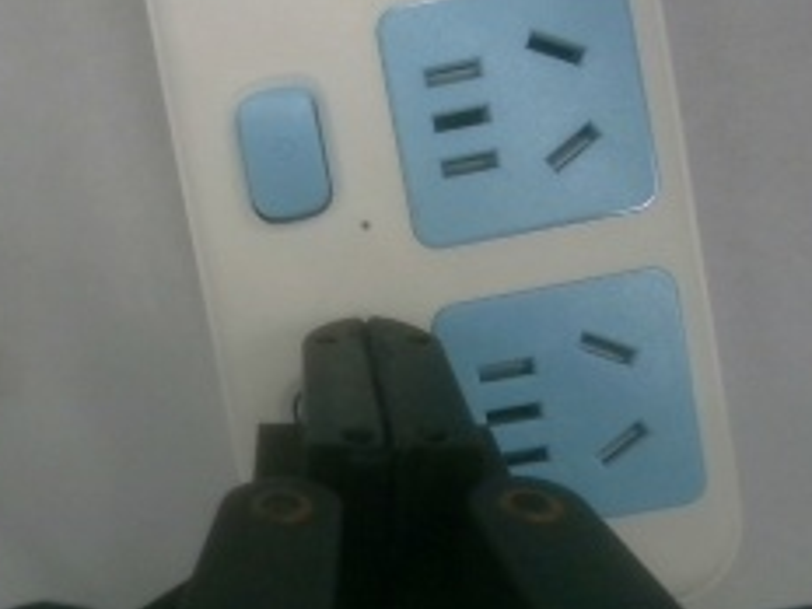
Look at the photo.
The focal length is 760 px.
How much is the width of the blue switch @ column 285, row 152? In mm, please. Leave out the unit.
11

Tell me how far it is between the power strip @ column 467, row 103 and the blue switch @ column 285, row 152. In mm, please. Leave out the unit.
26

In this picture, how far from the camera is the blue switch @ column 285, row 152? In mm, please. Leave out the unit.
106

